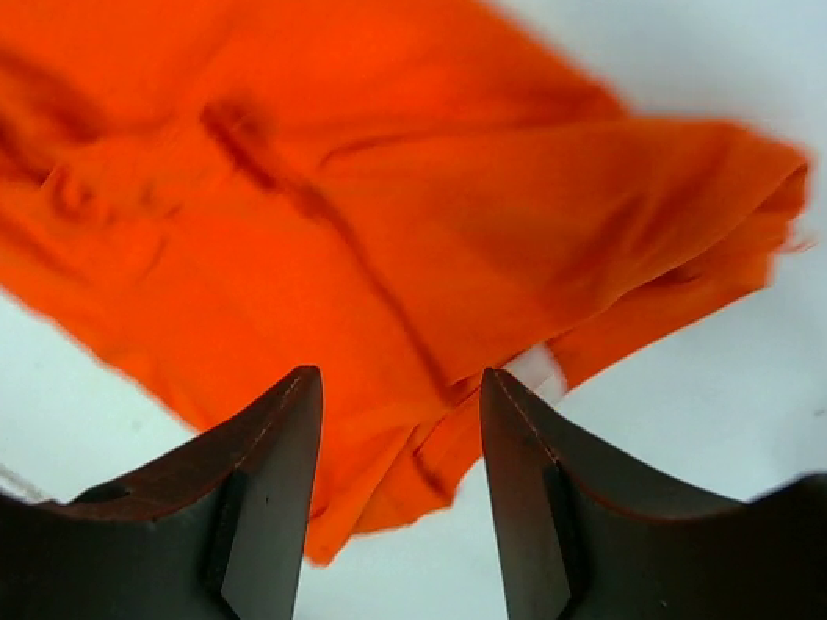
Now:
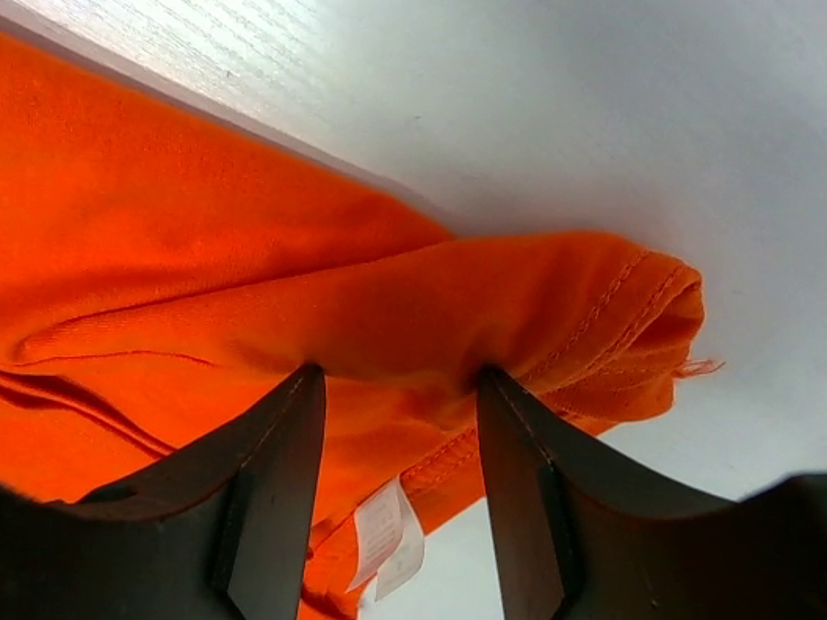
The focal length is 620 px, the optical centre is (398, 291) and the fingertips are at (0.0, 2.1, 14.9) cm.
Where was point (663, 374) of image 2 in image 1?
[767, 252]
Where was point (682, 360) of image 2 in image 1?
[784, 240]
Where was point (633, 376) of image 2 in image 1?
[746, 251]
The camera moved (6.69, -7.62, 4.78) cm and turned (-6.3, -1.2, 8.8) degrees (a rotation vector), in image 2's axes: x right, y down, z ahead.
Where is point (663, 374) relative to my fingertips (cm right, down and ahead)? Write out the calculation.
Match in image 1: (767, 252)
Lens distortion: small
Without the rotation = (767, 252) rotated by (6.3, 1.2, -8.8) degrees = (776, 123)
Disparity in y = 123 - 374 = -251 px
Pixels from centre = 123 - 291 = -168 px
Depth = (focal length * move down - pixels from centre * move ahead) / disparity = (620 * (-7.62) - (-168) * 4.78) / (-251) = (-4724.4 - (-803.04)) / (-251) = -3921.36 / (-251) = 15.6 cm
Right of the camera = (x - centre x) * depth / focal length = (663 - 398) * 15.6 / 620 = 6.7 cm
Down from the camera = (y - centre y) * depth / focal length = (374 - 291) * 15.6 / 620 = 2.1 cm
From the fingertips = (right, down, depth) - fingertips = (6.7, 2.1, 15.6) - (0.0, 2.1, 14.9) = (6.7, 0.0, 0.7) cm
Is that point where the fingertips would close? no
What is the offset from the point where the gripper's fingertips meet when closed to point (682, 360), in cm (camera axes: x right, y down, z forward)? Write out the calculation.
Match in image 1: (784, 240)
Lens distortion: small
Without the rotation = (784, 240) rotated by (6.3, 1.2, -8.8) degrees = (792, 108)
Disparity in y = 108 - 360 = -252 px
Pixels from centre = 108 - 291 = -183 px
Depth = (focal length * move down - pixels from centre * move ahead) / disparity = (620 * (-7.62) - (-183) * 4.78) / (-252) = (-4724.4 - (-874.74)) / (-252) = -3849.66 / (-252) = 15.3 cm
Right of the camera = (x - centre x) * depth / focal length = (682 - 398) * 15.3 / 620 = 7.0 cm
Down from the camera = (y - centre y) * depth / focal length = (360 - 291) * 15.3 / 620 = 1.7 cm
From the fingertips = (right, down, depth) - fingertips = (7.0, 1.7, 15.3) - (0.0, 2.1, 14.9) = (7.0, -0.4, 0.4) cm
Is that point where the fingertips would close? no
